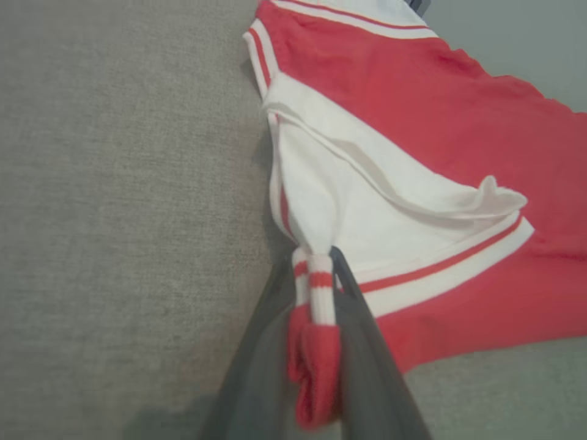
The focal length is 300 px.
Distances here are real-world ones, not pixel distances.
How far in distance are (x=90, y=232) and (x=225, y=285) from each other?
49 millimetres

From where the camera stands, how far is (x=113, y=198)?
0.378ft

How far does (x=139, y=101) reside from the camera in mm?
142

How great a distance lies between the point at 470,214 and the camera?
0.14 m

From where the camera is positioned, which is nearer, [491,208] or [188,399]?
[188,399]

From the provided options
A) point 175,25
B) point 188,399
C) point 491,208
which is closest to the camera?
point 188,399

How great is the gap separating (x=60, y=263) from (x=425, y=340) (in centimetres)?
13.7

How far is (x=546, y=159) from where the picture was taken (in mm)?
225

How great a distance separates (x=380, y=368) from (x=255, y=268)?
0.07m

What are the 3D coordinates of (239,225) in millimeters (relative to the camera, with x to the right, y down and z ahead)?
(-21, 3, 123)

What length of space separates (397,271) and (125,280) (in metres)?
0.10

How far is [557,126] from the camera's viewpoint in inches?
10.67

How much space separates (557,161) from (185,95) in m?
0.28

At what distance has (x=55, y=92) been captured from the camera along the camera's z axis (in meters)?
0.13

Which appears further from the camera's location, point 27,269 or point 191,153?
point 191,153

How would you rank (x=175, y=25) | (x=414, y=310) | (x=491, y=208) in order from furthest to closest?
(x=175, y=25)
(x=491, y=208)
(x=414, y=310)

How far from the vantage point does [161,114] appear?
0.463ft

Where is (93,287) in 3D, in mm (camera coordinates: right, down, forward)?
(-64, 22, 99)

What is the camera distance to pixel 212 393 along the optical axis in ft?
0.31

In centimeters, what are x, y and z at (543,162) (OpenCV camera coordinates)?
(19.7, -4.6, 22.0)

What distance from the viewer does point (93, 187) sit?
115mm

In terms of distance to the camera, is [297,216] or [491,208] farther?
[491,208]

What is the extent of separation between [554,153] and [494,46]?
59.7cm
